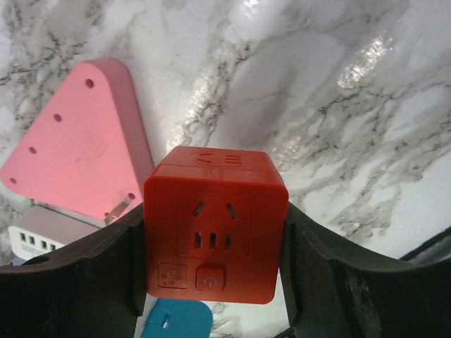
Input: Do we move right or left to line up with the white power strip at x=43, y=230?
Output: Left
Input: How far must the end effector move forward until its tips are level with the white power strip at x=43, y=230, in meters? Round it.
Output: Approx. 0.05 m
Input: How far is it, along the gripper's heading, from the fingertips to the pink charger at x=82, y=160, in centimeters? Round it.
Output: Approx. 6 cm
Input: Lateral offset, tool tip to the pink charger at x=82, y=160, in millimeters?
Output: 104 mm to the left
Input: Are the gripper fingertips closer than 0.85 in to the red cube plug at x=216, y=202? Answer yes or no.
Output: No
